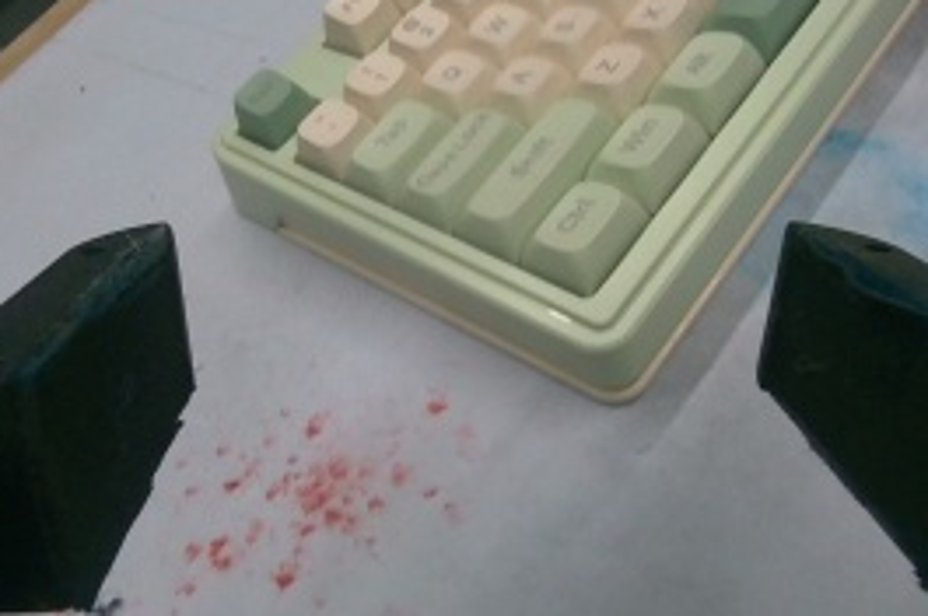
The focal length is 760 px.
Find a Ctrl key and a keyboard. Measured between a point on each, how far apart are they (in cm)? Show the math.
Ctrl key: pixel (274, 103), depth ≈ 20.4 cm
Keyboard: pixel (527, 138), depth ≈ 17.1 cm
Difference across the image ≈ 6.6 cm
Depth difference = 20.4 - 17.1 = 3.3 cm
Total distance = √(difference across the image² + depth difference²) = √(6.6² + 3.3²) = 7.4 cm
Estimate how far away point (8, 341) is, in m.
0.07
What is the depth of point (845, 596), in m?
0.12
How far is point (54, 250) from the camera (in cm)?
27.7
